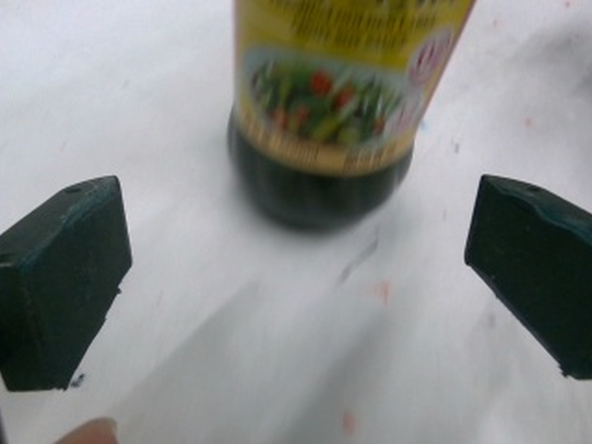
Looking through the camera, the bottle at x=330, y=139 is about 10.8 centimetres away.
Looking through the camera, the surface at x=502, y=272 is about 8.6 centimetres away.
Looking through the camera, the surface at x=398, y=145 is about 11.9 centimetres away.
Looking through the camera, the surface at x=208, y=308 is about 12.6 centimetres away.
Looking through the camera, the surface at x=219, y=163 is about 16.3 centimetres away.
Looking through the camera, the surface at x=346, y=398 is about 11.4 centimetres away.
